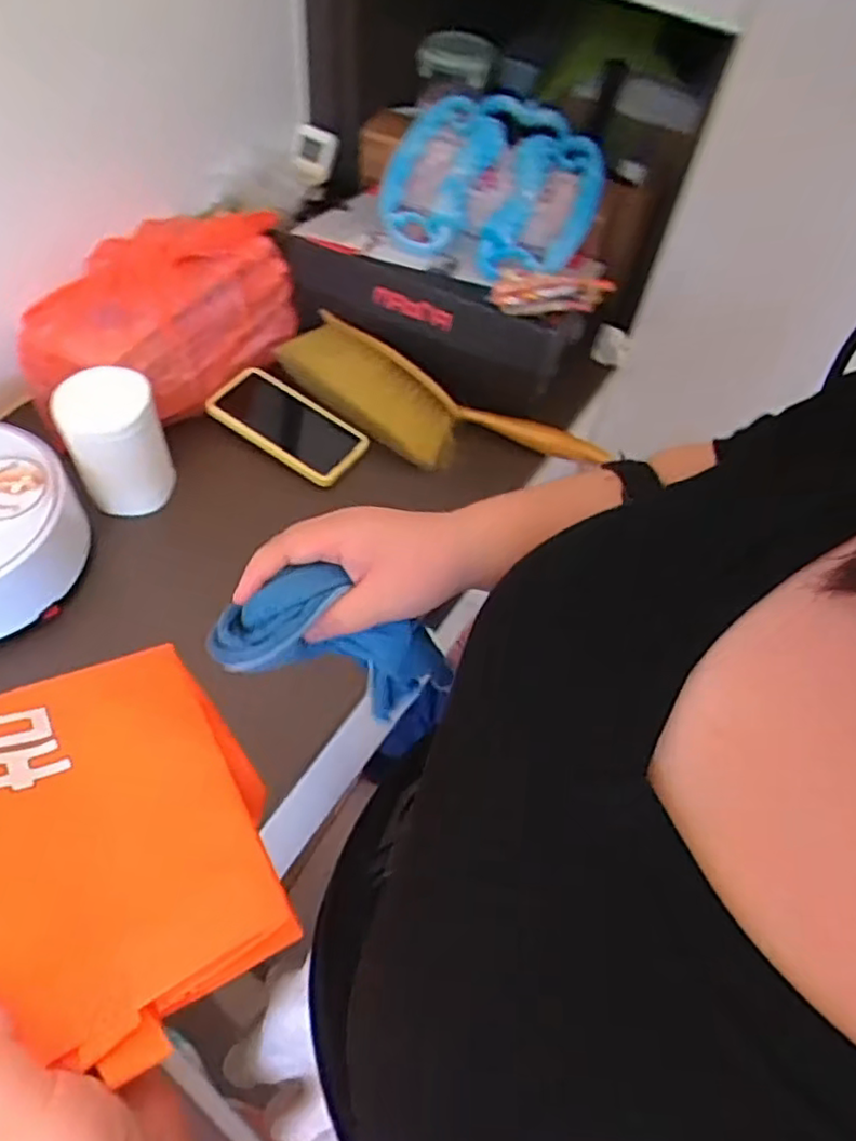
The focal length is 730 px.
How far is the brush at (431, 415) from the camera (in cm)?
82.1
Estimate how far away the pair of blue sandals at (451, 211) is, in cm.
85.9
